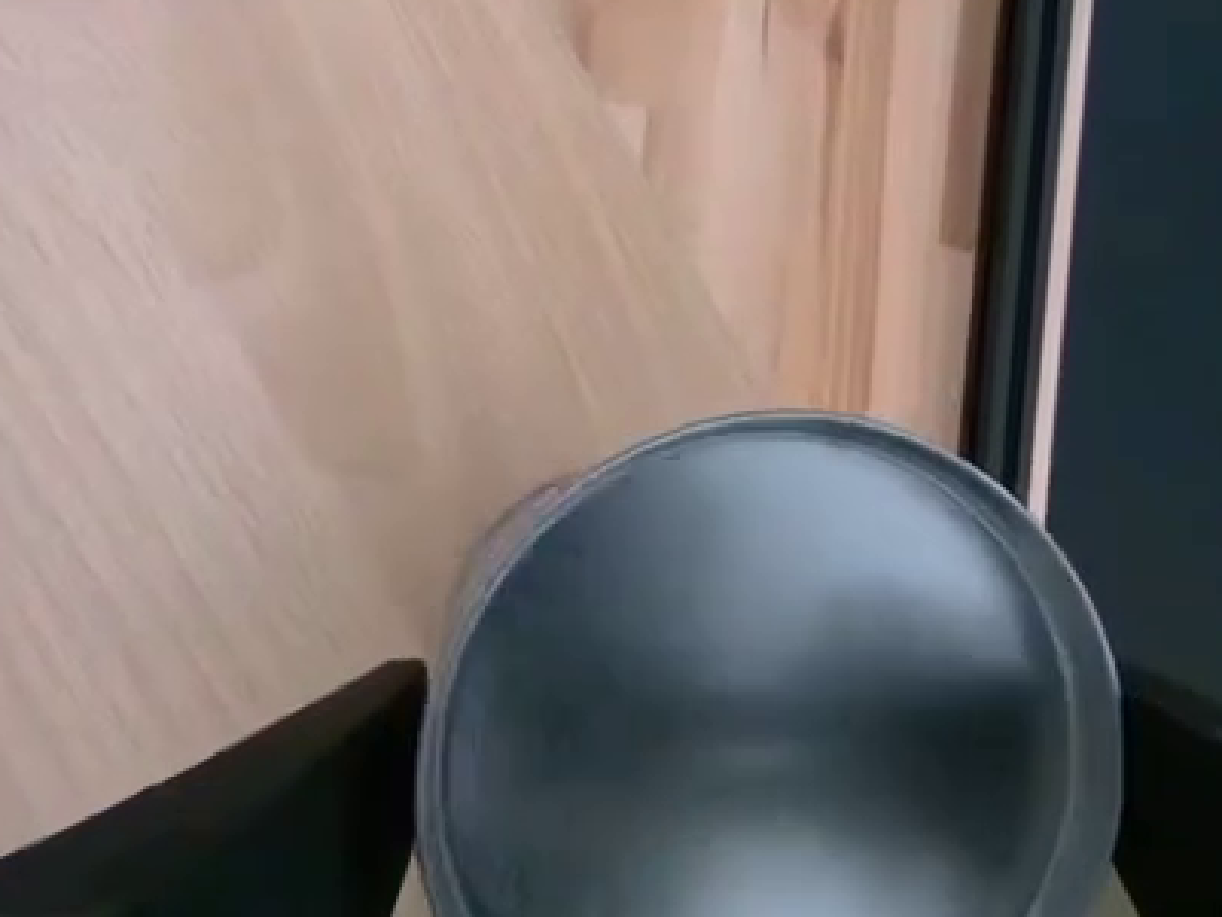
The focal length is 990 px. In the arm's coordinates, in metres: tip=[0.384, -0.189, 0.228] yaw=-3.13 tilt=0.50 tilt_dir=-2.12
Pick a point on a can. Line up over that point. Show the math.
Can: at (772, 732)
Going straight down, the gripper lands at: (767, 693)
Offset right in the picture ≈ 0.001 m
Offset up in the picture ≈ -0.005 m
Picture right, in the arm's axes = (cos(yaw), sin(yaw)) = (cos(-3.13), sin(-3.13)) = (-1.000, -0.012)
Picture up, in the arm's axes = (-sin(yaw), cos(yaw)) = (0.012, -1.000)
Move = offset right × picture right + offset up × picture up = 0.001 × (-1.000, -0.012) + (-0.005) × (0.012, -1.000) = (-0.001, 0.005) m
Goal = tip + move = (0.384, -0.189) + (-0.001, 0.005) = (0.383, -0.184) m
Length of the move = √((-0.001)² + 0.005²) = 0.005 m
Lined up before moving (within 0.02 m)? 0.005 < 0.02, so yes
